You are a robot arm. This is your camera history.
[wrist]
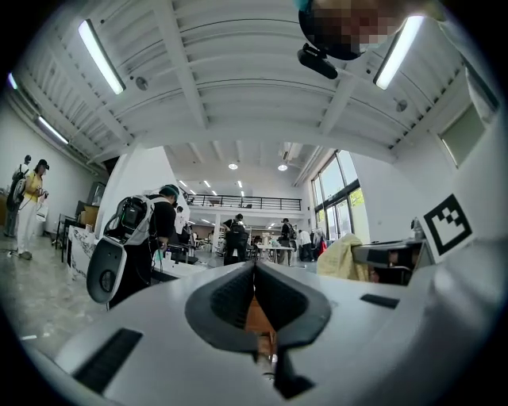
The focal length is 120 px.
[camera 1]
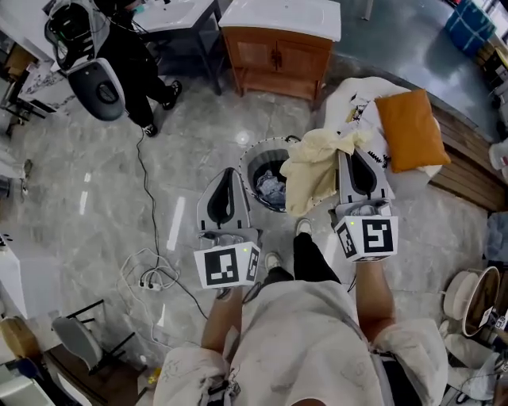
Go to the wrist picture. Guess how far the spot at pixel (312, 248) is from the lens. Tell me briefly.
Roughly 4.94 meters.
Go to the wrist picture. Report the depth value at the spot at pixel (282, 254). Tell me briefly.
The camera is 4.14 meters from the spot at pixel (282, 254).
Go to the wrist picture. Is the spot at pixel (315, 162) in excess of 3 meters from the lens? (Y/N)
Y.
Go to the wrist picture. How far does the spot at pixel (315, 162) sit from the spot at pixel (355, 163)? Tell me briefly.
Straight line: 2.50 meters.
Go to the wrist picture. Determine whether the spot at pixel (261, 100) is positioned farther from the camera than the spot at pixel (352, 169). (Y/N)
N.
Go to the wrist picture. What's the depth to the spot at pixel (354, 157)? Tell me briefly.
I'd estimate 2.92 meters.
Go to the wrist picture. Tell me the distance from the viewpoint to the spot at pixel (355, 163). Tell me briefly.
It's 2.88 meters away.
